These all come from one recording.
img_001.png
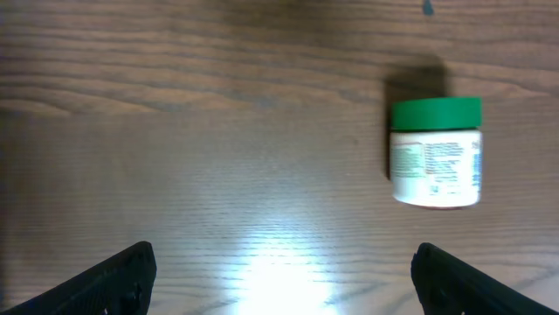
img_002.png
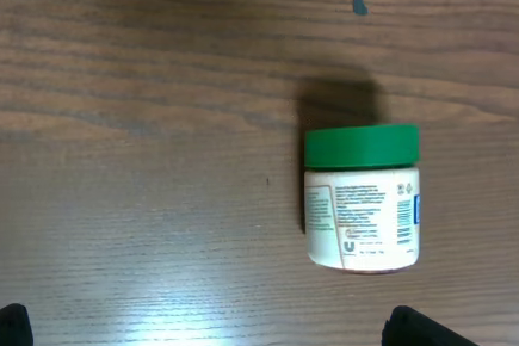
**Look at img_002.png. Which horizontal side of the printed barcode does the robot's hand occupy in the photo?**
Left

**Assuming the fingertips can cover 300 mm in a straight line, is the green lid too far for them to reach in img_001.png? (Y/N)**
N

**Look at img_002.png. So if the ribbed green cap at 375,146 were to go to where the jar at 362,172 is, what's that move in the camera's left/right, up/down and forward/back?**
6 mm left, then 14 mm down, then 3 mm forward

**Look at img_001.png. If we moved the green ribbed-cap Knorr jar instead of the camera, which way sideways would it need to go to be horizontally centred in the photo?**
Left

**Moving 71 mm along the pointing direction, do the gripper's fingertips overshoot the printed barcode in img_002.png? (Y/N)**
N

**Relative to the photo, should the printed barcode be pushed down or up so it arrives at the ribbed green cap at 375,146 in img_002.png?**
Up

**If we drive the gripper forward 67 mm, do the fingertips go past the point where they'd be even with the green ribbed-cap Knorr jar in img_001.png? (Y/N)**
N

